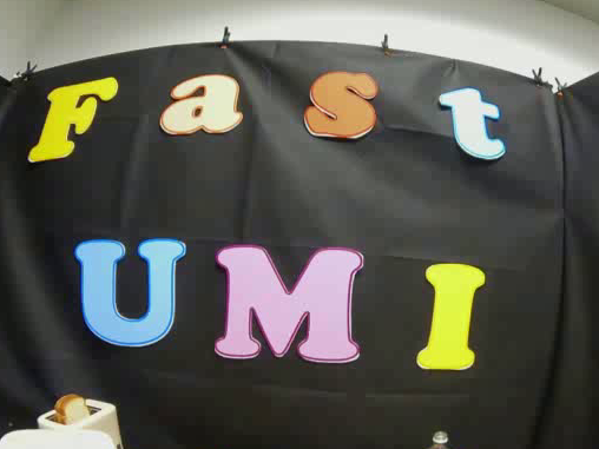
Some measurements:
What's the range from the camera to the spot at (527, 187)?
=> 100.5 cm
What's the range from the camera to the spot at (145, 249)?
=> 93.5 cm
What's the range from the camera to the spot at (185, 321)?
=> 89.6 cm
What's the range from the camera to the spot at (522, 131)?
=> 106.7 cm
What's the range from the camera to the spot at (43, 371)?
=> 79.2 cm
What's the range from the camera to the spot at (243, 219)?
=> 95.8 cm
